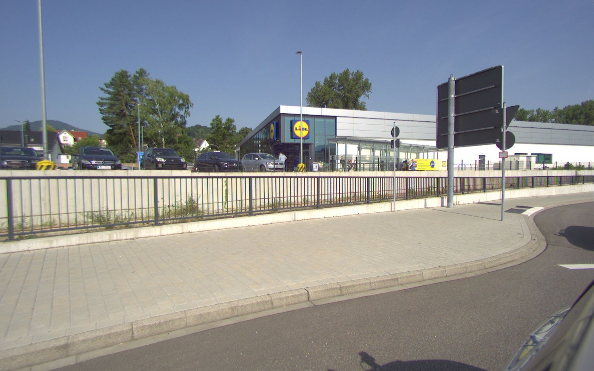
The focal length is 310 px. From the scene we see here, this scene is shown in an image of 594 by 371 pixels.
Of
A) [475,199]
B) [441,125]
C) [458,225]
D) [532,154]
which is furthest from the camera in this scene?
[532,154]

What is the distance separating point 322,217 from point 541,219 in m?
8.08

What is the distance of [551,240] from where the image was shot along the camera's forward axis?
7.53 m

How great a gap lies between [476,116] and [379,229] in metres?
8.14

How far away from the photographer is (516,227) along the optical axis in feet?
28.4

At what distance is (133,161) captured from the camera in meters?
14.7

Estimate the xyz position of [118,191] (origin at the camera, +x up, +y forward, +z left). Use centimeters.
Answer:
(-43, 1417, 803)

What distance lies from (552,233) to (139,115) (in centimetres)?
7455

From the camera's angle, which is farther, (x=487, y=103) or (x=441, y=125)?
(x=441, y=125)

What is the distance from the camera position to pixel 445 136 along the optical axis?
46.9 feet

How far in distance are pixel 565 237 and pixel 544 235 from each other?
43cm

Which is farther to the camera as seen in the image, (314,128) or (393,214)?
(314,128)

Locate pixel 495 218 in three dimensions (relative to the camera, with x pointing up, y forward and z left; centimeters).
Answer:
(-118, 1019, -673)

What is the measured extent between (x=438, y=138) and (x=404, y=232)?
28.1 feet

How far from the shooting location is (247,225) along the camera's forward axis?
821cm

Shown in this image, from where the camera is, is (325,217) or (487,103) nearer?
(325,217)

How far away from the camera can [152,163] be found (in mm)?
16959

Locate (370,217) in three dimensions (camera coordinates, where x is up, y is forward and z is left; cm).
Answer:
(-110, 983, -249)

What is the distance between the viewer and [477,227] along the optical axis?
8.56 meters

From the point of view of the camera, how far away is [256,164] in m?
21.9

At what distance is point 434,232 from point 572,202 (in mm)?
15416

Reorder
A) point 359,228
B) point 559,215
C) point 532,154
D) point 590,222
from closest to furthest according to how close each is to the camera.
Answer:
1. point 359,228
2. point 590,222
3. point 559,215
4. point 532,154

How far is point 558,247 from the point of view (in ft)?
22.5
